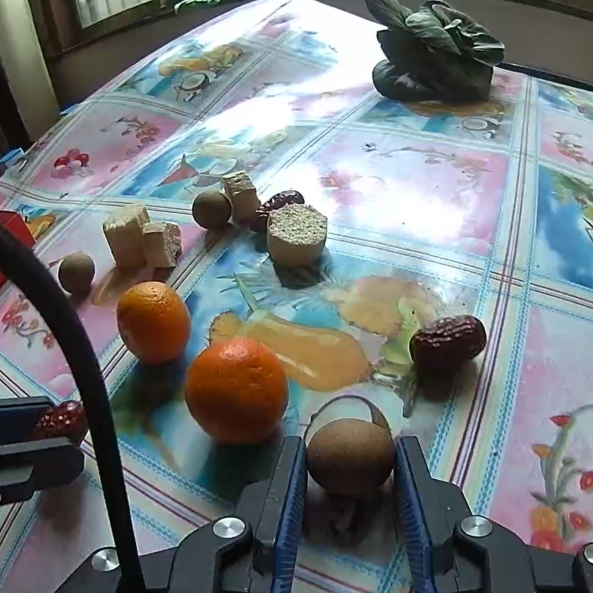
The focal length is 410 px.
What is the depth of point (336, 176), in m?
0.243
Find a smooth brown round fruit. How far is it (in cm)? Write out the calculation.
Location: (352, 451)
Opposite edges: (350, 418), (350, 496)
Size in the image = 496 - 418 = 78 px
Physical size ~ 2.3 cm
Depth = focal length * physical size / size in the image = 410 * 2.3 / 78 = 12.1 cm
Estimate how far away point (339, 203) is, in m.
0.225
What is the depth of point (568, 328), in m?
0.160
